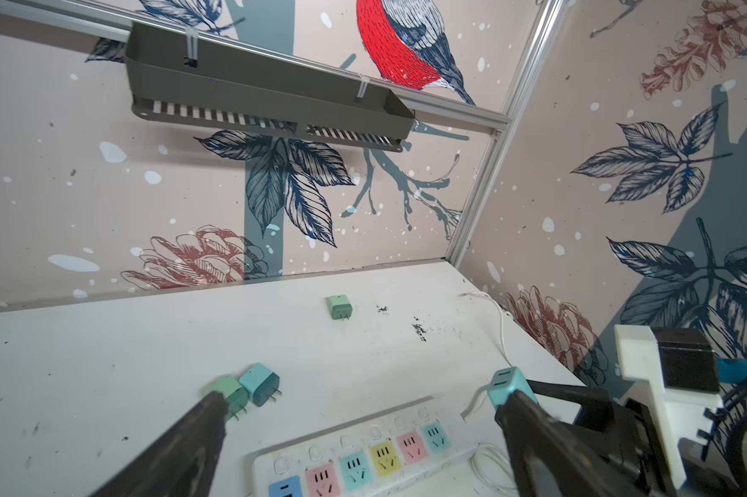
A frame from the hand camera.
Question: Please say distance from gripper finger tip until the plug.
Answer: Approx. 22 cm.

